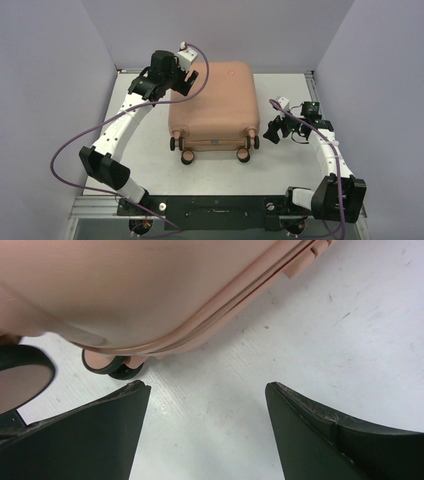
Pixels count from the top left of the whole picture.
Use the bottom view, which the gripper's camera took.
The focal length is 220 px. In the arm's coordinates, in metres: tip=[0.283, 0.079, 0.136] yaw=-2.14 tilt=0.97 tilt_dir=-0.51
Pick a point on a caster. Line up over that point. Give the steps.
Caster: pixel (112, 365)
Going straight down, the gripper lands at: (216, 383)
Offset right in the picture ≈ -0.112 m
Offset up in the picture ≈ 0.020 m
Picture right, in the arm's axes = (cos(yaw), sin(yaw)) = (cos(-2.14), sin(-2.14)) = (-0.539, -0.842)
Picture up, in the arm's axes = (-sin(yaw), cos(yaw)) = (0.842, -0.539)
Move = offset right · picture right + offset up · picture up = -0.112 · (-0.539, -0.842) + 0.020 · (0.842, -0.539) = (0.077, 0.084) m
Target = tip + move = (0.283, 0.079) + (0.077, 0.084) = (0.360, 0.163) m
Distance to move = √(0.077² + 0.084²) = 0.114 m
Lined up to begin with (within 0.02 m)? 0.114 ≥ 0.02, so no
